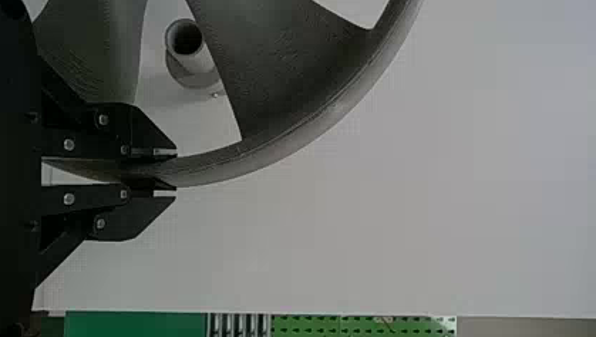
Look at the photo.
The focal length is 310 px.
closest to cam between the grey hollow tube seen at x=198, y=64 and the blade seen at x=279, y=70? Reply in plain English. The blade, I think.
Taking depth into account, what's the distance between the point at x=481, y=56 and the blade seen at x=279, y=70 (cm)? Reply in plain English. 37.2 centimetres
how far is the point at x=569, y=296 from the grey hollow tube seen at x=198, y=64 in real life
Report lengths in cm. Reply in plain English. It's about 53.3 centimetres.
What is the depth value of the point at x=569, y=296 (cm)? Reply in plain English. 39.5 centimetres from the camera.
